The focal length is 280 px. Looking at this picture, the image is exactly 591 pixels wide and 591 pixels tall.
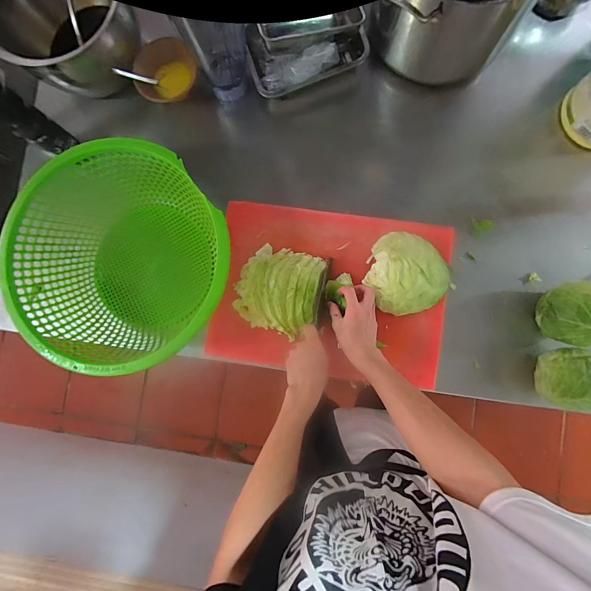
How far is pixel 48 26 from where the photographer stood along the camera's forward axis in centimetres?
68.9

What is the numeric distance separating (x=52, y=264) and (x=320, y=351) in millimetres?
627

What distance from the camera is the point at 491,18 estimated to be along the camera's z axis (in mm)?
553

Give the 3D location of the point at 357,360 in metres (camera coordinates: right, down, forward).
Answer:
(0.108, 0.114, 0.493)

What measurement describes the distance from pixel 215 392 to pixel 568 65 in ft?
5.821

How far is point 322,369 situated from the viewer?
0.497m

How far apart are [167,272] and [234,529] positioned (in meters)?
0.545

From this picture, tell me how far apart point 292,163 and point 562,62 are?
68.2 cm

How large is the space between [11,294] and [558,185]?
46.12 inches

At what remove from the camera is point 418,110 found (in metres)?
0.734

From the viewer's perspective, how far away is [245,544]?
340 millimetres

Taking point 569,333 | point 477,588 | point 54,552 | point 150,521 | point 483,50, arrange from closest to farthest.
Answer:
point 477,588 < point 569,333 < point 483,50 < point 54,552 < point 150,521

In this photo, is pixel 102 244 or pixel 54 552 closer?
pixel 102 244

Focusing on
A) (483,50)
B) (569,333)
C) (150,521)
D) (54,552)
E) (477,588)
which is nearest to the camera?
(477,588)

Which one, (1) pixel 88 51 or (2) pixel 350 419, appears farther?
(1) pixel 88 51

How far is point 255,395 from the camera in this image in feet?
4.923

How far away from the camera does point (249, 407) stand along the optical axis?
1.511 m

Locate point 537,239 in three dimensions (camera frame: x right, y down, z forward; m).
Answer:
(0.532, -0.123, 0.621)

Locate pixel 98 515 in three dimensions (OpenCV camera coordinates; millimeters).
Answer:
(-746, 833, 1068)

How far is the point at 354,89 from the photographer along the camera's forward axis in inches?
29.07

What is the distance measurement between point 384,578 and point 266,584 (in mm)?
106

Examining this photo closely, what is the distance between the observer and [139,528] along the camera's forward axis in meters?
1.061

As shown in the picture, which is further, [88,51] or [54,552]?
[54,552]
